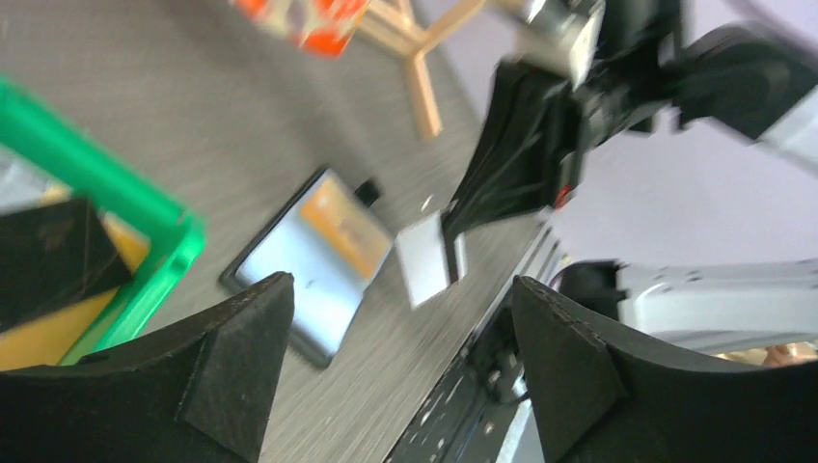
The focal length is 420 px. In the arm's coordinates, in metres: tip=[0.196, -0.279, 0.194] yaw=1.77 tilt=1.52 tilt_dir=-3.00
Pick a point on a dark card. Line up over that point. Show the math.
Dark card: at (64, 265)
Where the gripper would land: (195, 382)
Error right in the image ≈ -0.086 m
Error up in the image ≈ 0.031 m
Image right, in the arm's axes = (cos(yaw), sin(yaw)) = (cos(1.77), sin(1.77)) = (-0.198, 0.980)
Image up, in the arm's axes = (-sin(yaw), cos(yaw)) = (-0.980, -0.198)
Move = error right × image right + error up × image up = -0.086 × (-0.198, 0.980) + 0.031 × (-0.980, -0.198) = (-0.013, -0.090) m
New position = tip + move = (0.196, -0.279) + (-0.013, -0.090) = (0.183, -0.369) m
Length of the move = √((-0.013)² + (-0.090)²) = 0.091 m
Lined up before moving (within 0.02 m)? 0.091 ≥ 0.02, so no
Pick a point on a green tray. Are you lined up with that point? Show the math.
Green tray: at (38, 135)
Where the gripper would land: (195, 382)
Error right in the image ≈ -0.121 m
Error up in the image ≈ 0.083 m
Image right, in the arm's axes = (cos(yaw), sin(yaw)) = (cos(1.77), sin(1.77)) = (-0.198, 0.980)
Image up, in the arm's axes = (-sin(yaw), cos(yaw)) = (-0.980, -0.198)
Move = error right × image right + error up × image up = -0.121 × (-0.198, 0.980) + 0.083 × (-0.980, -0.198) = (-0.057, -0.135) m
New position = tip + move = (0.196, -0.279) + (-0.057, -0.135) = (0.139, -0.414) m
Length of the move = √((-0.057)² + (-0.135)²) = 0.147 m
Lined up (within 0.02 m)? 0.147 ≥ 0.02, so no
